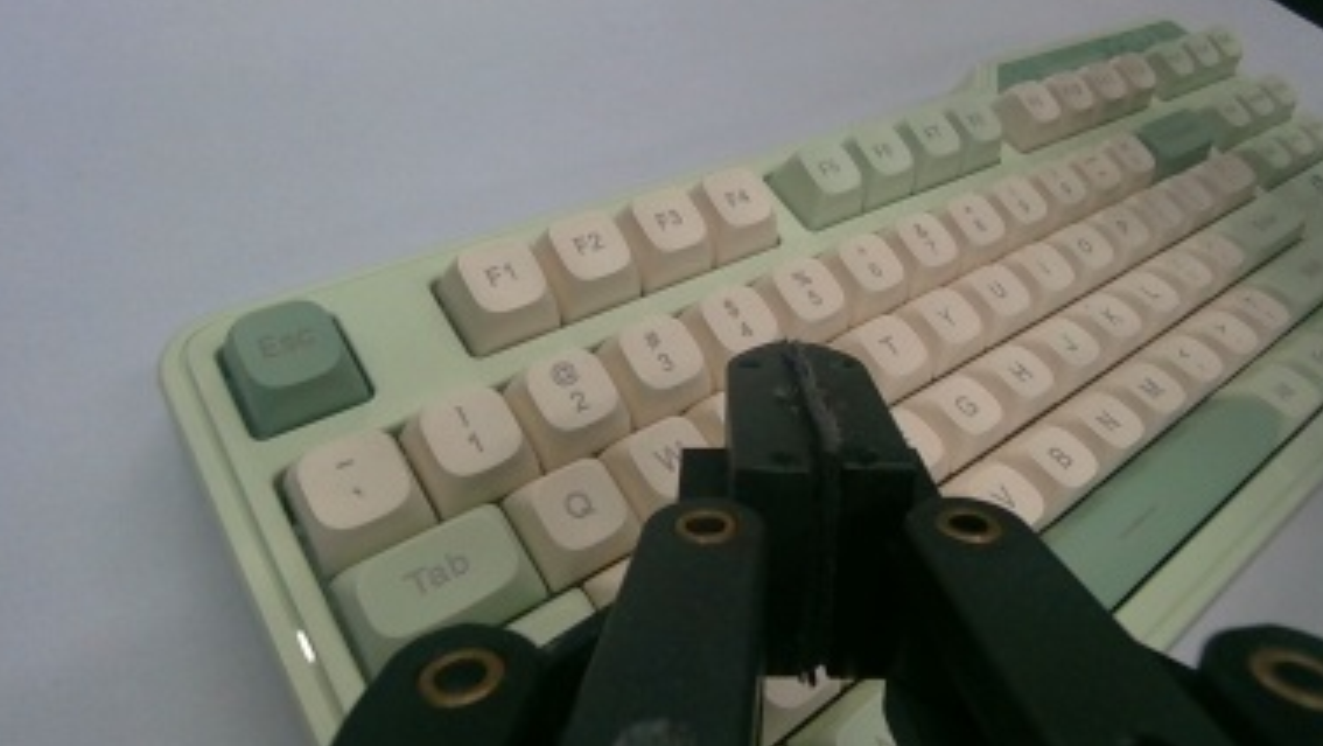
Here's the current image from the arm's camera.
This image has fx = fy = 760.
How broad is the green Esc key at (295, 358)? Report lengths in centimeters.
2.0 cm.
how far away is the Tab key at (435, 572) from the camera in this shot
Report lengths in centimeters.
11.1 cm.
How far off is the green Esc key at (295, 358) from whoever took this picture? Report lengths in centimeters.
12.1 cm.
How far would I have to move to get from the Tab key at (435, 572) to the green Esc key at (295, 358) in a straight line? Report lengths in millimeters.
42 mm.
